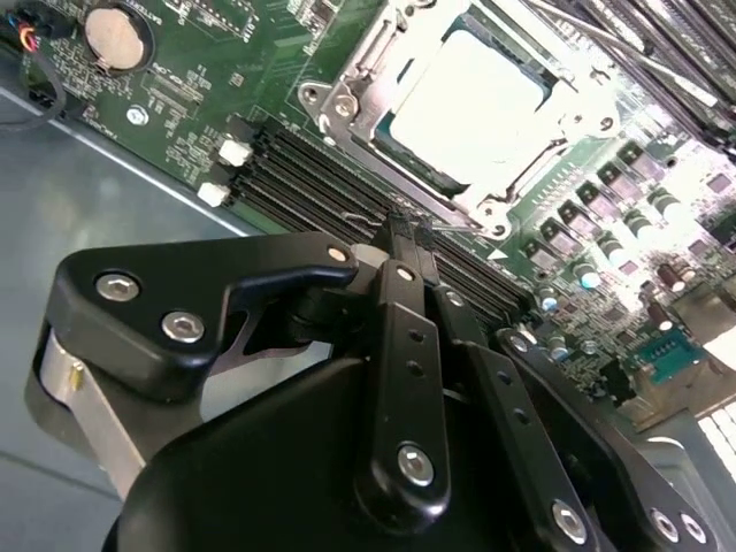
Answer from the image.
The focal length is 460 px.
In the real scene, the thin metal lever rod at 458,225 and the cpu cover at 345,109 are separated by 6.7 centimeters, point to point.
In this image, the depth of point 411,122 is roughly 16.4 centimeters.
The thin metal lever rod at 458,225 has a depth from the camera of 19.4 centimeters.
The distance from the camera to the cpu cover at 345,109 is 16.6 centimeters.
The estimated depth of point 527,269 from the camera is 20.4 centimeters.
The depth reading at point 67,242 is 14.3 centimeters.
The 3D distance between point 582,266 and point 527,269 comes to 2.3 centimeters.
